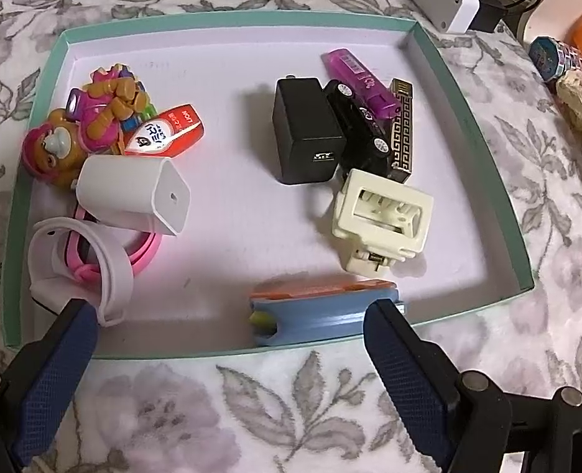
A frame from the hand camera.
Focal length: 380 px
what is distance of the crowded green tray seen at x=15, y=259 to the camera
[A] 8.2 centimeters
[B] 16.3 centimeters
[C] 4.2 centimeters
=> [B] 16.3 centimeters
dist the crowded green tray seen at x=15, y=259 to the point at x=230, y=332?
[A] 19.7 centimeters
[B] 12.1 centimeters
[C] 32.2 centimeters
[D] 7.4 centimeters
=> [B] 12.1 centimeters
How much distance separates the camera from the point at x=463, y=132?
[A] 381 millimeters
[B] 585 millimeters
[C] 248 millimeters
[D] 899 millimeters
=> [C] 248 millimeters
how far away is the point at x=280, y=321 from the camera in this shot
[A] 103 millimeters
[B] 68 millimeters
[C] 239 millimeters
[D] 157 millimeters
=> [D] 157 millimeters
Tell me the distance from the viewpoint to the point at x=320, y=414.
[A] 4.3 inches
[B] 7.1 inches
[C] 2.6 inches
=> [B] 7.1 inches
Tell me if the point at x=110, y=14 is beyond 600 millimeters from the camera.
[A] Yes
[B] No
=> [B] No
